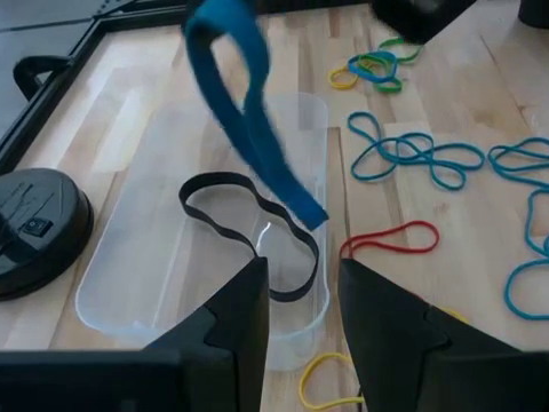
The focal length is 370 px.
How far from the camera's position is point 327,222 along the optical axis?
30.9cm

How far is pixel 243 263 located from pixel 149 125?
227 millimetres

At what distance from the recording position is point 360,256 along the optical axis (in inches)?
11.23

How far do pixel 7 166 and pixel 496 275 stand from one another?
0.477 meters

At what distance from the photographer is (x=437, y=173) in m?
0.328

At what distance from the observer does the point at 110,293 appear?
29.2cm

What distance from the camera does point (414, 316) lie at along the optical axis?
7.0 cm

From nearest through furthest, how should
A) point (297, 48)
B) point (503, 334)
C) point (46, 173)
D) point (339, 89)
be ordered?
point (503, 334)
point (46, 173)
point (339, 89)
point (297, 48)

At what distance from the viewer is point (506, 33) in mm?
451

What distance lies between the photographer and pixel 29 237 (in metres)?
0.299

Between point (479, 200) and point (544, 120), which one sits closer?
point (479, 200)

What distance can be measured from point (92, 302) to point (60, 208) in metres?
0.089

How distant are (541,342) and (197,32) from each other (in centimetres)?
26.5

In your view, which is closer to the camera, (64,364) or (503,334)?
(64,364)

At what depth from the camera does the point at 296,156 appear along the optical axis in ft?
1.196

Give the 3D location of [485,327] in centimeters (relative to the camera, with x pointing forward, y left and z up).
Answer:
(24.1, -13.8, -8.0)

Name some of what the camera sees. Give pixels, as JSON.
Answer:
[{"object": "blue rubber band", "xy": [244, 103]}, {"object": "black rubber band", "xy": [244, 223]}]

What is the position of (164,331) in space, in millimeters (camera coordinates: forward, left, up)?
(266, 80, -91)
